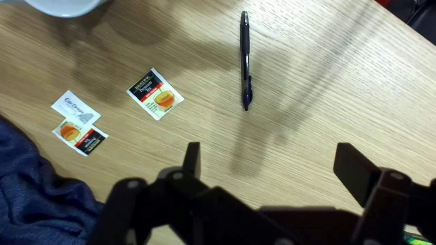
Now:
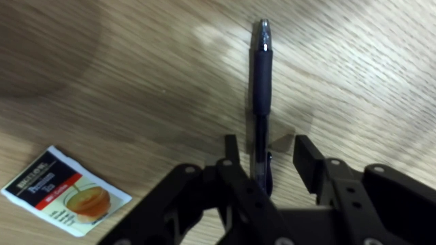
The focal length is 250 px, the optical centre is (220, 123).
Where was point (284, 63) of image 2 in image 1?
[255, 31]
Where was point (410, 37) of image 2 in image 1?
[312, 20]
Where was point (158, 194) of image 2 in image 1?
on the gripper
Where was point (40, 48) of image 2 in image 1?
[155, 23]
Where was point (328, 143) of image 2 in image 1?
[280, 72]
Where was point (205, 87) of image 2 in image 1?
[220, 41]
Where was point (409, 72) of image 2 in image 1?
[314, 36]
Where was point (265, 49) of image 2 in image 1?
[246, 24]
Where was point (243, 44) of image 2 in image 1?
[237, 22]
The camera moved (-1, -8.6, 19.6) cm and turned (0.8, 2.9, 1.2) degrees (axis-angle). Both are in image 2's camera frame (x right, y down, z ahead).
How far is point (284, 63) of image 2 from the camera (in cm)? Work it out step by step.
In image 1: (255, 31)
Lens distortion: small
With the camera's turn undone = (255, 31) rotated by (-0.8, -2.9, -1.2) degrees = (240, 35)
Shift in x = 240 - 284 = -44 px
Pixels from centre = 240 - 220 = 20 px
Depth = (focal length * move right - pixels from centre * move ahead) / shift = (250 * (-1) - 20 * 19.6) / (-44) = (-250 - 392) / (-44) = -642 / (-44) = 14.6 cm
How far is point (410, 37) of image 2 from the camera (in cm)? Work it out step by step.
In image 1: (312, 20)
Lens distortion: small
With the camera's turn undone = (312, 20) rotated by (-0.8, -2.9, -1.2) degrees = (295, 24)
Shift in x = 295 - 410 = -115 px
Pixels from centre = 295 - 220 = 75 px
Depth = (focal length * move right - pixels from centre * move ahead) / shift = (250 * (-1) - 75 * 19.6) / (-115) = (-250 - 1470) / (-115) = -1720 / (-115) = 15.0 cm
